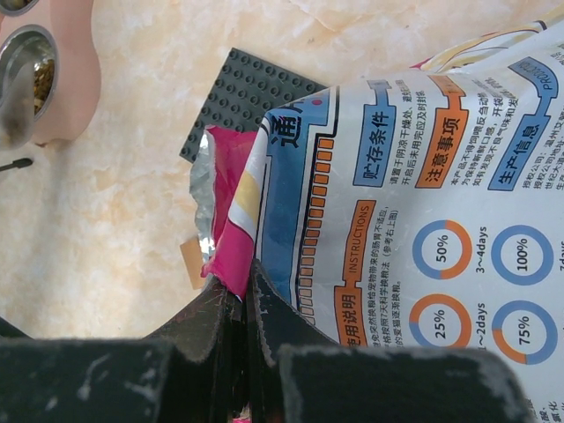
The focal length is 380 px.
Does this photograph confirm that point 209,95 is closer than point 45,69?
Yes

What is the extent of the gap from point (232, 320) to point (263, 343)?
22mm

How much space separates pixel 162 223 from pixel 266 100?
18.0cm

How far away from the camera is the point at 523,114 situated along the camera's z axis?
0.578ft

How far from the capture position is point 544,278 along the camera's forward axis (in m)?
0.192

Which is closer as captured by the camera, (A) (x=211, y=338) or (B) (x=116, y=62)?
(A) (x=211, y=338)

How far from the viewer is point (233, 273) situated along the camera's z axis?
0.110m

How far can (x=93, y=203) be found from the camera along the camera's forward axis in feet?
1.533

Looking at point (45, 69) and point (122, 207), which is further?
point (45, 69)

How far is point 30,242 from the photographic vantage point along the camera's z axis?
508 mm

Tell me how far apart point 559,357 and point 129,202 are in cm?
41.4

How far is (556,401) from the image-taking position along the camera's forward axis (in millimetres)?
185

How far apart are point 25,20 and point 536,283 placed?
59.3 cm

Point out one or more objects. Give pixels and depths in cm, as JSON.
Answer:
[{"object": "bowl", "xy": [7, 66], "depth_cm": 48.0}, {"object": "bag", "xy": [452, 176], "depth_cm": 18.6}]

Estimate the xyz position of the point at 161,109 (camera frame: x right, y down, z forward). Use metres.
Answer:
(-0.141, -0.119, 0.436)

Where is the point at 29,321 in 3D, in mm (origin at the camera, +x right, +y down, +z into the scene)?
(-352, 153, 500)

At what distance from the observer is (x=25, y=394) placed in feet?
0.095

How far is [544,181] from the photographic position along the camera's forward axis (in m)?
0.193
